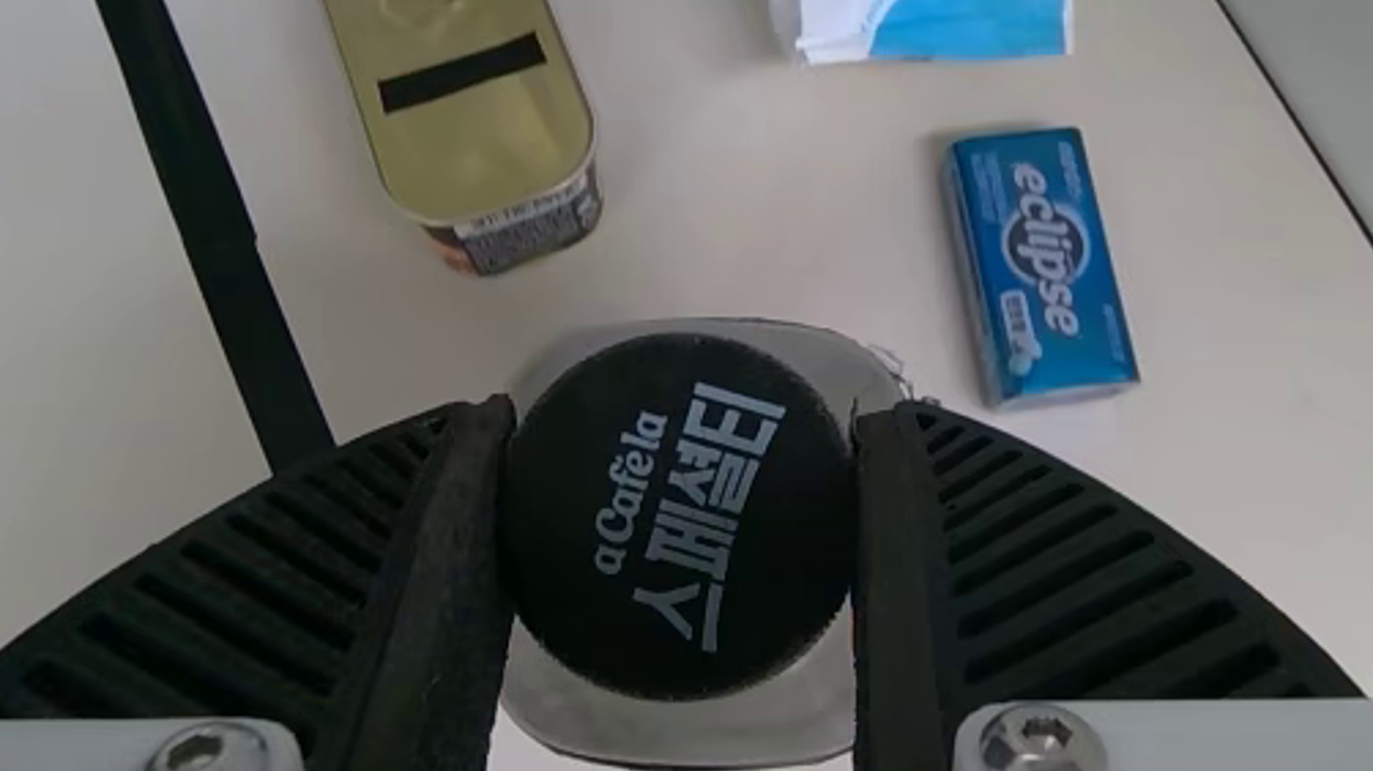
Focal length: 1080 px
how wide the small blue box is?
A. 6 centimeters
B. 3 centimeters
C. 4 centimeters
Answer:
C
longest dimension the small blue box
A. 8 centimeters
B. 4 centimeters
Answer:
A
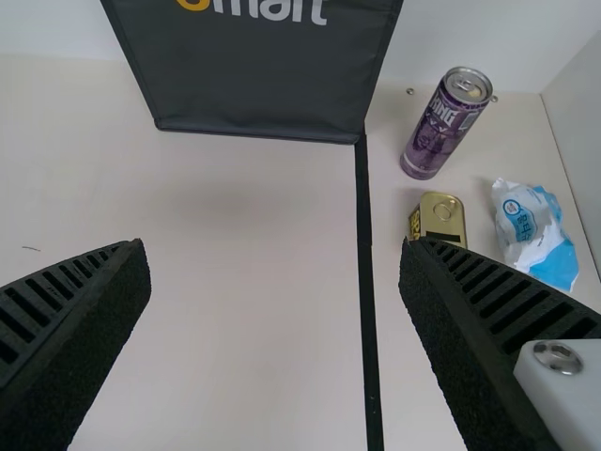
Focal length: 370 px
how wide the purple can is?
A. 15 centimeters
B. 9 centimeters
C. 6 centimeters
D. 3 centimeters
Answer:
C
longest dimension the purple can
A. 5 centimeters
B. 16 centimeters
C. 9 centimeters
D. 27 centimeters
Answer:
B
